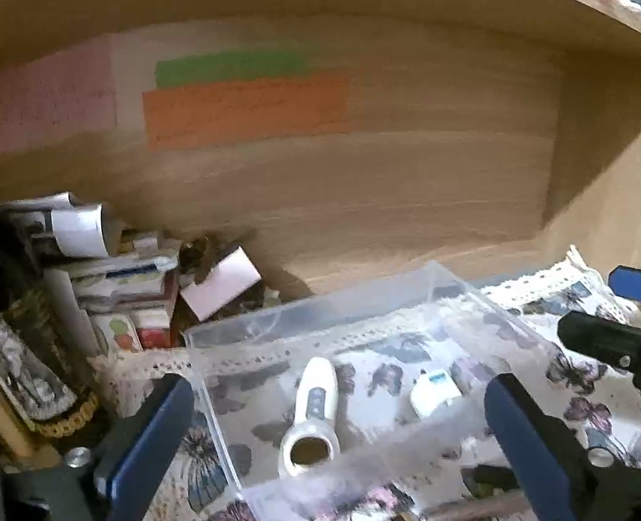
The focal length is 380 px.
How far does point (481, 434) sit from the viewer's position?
0.895ft

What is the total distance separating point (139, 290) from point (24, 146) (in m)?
0.215

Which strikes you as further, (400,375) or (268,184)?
(268,184)

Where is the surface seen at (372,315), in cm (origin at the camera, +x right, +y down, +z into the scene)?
(5.4, 5.7, 38.5)

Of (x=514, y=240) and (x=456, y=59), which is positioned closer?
(x=456, y=59)

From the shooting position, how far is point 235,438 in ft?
0.918

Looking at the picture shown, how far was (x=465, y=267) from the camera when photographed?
1.670 ft

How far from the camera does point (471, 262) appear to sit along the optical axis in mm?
507

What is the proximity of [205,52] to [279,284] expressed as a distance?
268mm

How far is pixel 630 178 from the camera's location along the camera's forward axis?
1.109 ft

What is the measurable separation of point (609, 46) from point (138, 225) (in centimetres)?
54.6

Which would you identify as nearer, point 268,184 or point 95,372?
point 95,372

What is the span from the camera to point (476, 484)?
23.1 centimetres

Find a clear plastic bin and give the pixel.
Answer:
(339, 318)

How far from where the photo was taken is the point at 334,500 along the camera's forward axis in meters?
0.215

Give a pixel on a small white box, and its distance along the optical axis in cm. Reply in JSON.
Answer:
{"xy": [434, 392], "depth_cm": 27.4}

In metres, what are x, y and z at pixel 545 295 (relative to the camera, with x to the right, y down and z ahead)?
(0.296, 0.044, 0.436)

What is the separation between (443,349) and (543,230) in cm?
28.9

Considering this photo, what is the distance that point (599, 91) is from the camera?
350 millimetres
